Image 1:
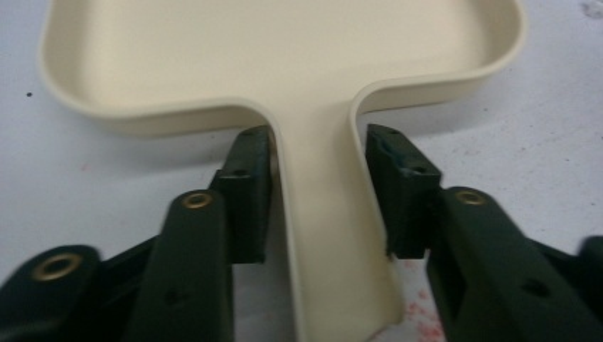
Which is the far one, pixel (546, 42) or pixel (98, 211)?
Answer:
Pixel (546, 42)
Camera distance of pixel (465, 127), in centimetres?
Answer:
11.8 cm
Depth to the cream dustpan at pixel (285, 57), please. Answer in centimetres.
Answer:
11.7 cm
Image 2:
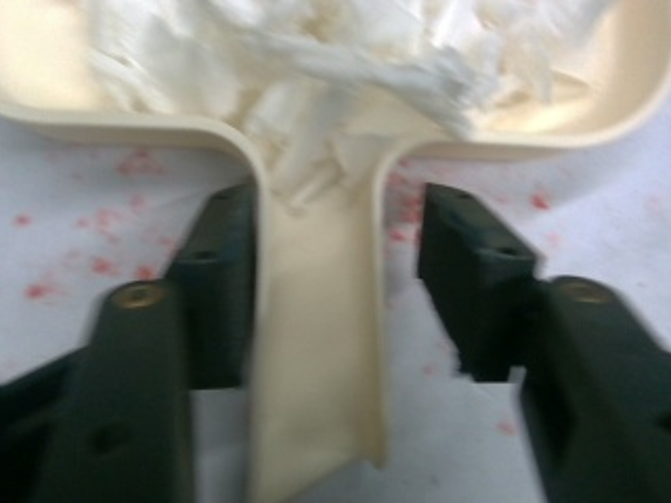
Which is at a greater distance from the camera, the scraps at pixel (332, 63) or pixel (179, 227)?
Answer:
Pixel (179, 227)
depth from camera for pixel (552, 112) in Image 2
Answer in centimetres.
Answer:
10.6 cm
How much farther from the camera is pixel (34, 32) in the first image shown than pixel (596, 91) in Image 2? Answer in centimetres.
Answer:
2.2 cm
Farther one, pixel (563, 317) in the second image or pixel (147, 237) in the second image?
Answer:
Pixel (147, 237) in the second image
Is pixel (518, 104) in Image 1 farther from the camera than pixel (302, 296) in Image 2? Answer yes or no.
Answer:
Yes
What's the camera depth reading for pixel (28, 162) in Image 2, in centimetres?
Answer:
10.3 cm
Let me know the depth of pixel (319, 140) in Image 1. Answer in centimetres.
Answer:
10.1 cm
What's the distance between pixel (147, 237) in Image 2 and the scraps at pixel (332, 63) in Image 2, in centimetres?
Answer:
5.8 cm
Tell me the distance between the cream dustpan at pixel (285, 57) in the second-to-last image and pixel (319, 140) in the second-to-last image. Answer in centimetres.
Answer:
3.8 cm
